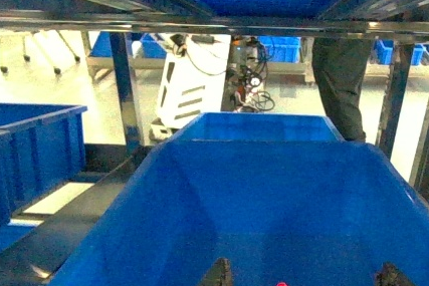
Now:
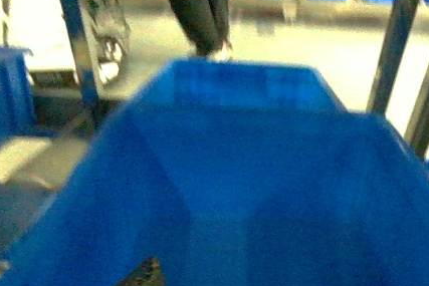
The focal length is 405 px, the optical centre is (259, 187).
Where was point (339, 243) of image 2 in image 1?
[342, 253]
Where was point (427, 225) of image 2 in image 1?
[402, 218]
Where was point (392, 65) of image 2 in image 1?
[392, 115]
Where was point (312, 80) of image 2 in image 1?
[323, 126]
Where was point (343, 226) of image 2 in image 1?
[346, 240]
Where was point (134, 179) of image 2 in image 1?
[171, 196]
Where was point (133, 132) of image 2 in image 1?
[172, 159]
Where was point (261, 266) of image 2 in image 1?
[275, 269]
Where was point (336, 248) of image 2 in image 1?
[339, 256]
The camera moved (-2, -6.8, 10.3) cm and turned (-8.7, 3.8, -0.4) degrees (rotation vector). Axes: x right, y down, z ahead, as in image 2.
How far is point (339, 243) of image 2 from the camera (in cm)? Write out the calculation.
In image 1: (342, 253)
Lens distortion: small
Corrected for the turn = (342, 253) rotated by (8.7, -3.8, 0.4) degrees = (313, 191)
Parallax in y = 191 - 243 = -52 px
Pixels from centre = 191 - 187 = 4 px
Depth = (focal length × move down - pixels from centre × move ahead) / parallax = (405 × (-6.8) - 4 × 10.3) / (-52) = (-2754 - 41.2) / (-52) = -2795.2 / (-52) = 53.8 cm
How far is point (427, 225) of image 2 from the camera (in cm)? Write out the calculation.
In image 1: (402, 218)
Lens distortion: small
Corrected for the turn = (402, 218) rotated by (8.7, -3.8, 0.4) degrees = (372, 157)
Parallax in y = 157 - 225 = -68 px
Pixels from centre = 157 - 187 = -30 px
Depth = (focal length × move down - pixels from centre × move ahead) / parallax = (405 × (-6.8) - (-30) × 10.3) / (-68) = (-2754 - (-309)) / (-68) = -2445 / (-68) = 36.0 cm
